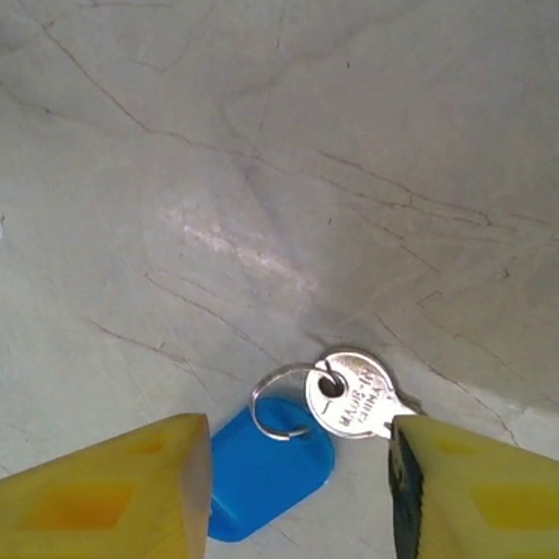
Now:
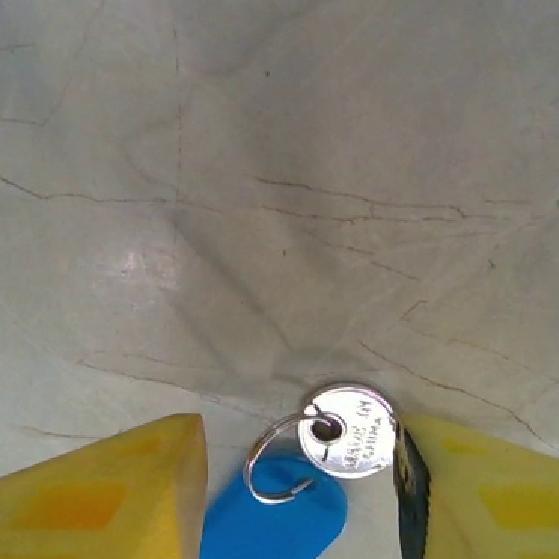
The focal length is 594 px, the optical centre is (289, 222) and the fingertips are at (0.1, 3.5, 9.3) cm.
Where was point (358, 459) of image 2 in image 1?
[353, 421]
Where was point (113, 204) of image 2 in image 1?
[202, 148]
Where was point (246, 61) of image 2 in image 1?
[333, 50]
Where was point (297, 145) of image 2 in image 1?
[359, 130]
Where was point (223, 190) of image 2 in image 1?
[291, 156]
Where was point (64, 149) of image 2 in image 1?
[174, 95]
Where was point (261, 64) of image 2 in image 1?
[345, 55]
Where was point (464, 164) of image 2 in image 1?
[499, 177]
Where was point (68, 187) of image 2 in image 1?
[170, 127]
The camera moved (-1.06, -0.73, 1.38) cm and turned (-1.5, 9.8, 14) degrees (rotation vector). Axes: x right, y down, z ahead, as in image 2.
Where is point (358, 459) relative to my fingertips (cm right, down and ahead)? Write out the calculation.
Match in image 1: (353, 421)
Lens distortion: small
With the camera's turn undone = (353, 421) rotated by (1.5, -9.8, -14) degrees = (296, 393)
Parallax in y = 393 − 459 = -66 px
Pixels from centre = 393 − 222 = 171 px
Depth = (focal length × move down − pixels from centre × move ahead) / parallax = (594 × (-0.73) − 171 × 1.38) / (-66) = (-433.62 − 235.98) / (-66) = -669.6 / (-66) = 10.1 cm
Right of the camera = (x − centre x) × depth / focal length = (358 − 289) × 10.1 / 594 = 1.2 cm
Down from the camera = (y − centre y) × depth / focal length = (459 − 222) × 10.1 / 594 = 4.0 cm
From the fingertips = (right, down, depth) − fingertips = (1.2, 4.0, 10.1) − (0.1, 3.5, 9.3) = (1.1, 0.5, 0.8) cm
If I closed now, would that point be between the fingertips? maybe
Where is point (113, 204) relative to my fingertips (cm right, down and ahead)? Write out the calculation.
Match in image 1: (202, 148)
Lens distortion: small
With the camera's turn undone = (202, 148) rotated by (1.5, -9.8, -14) degrees = (77, 166)
Parallax in y = 166 − 204 = -38 px
Pixels from centre = 166 − 222 = -56 px
Depth = (focal length × move down − pixels from centre × move ahead) / parallax = (594 × (-0.73) − (-56) × 1.38) / (-38) = (-433.62 − (-77.28)) / (-38) = -356.34 / (-38) = 9.4 cm
Right of the camera = (x − centre x) × depth / focal length = (113 − 289) × 9.4 / 594 = -2.8 cm
Down from the camera = (y − centre y) × depth / focal length = (204 − 222) × 9.4 / 594 = -0.3 cm
From the fingertips = (right, down, depth) − fingertips = (-2.8, -0.3, 9.4) − (0.1, 3.5, 9.3) = (-2.9, -3.8, 0.1) cm
If I closed now, would that point be between the fingertips? no
